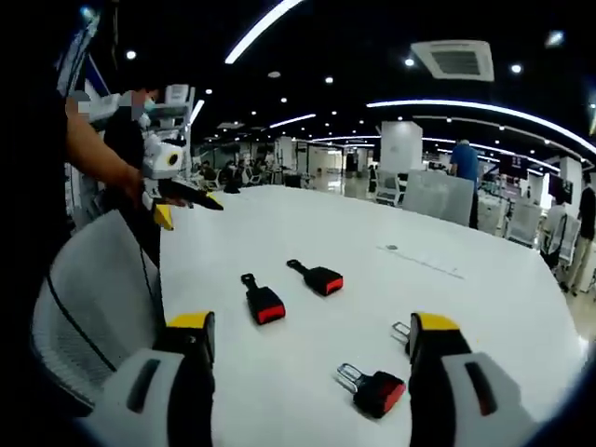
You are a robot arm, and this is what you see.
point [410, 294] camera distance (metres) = 0.318
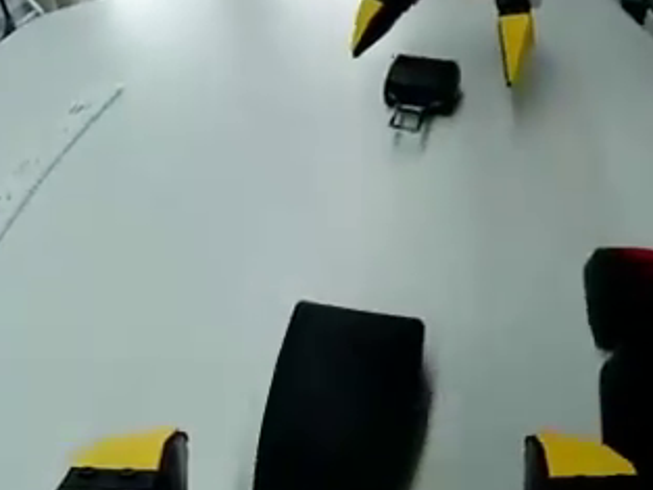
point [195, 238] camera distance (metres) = 0.228
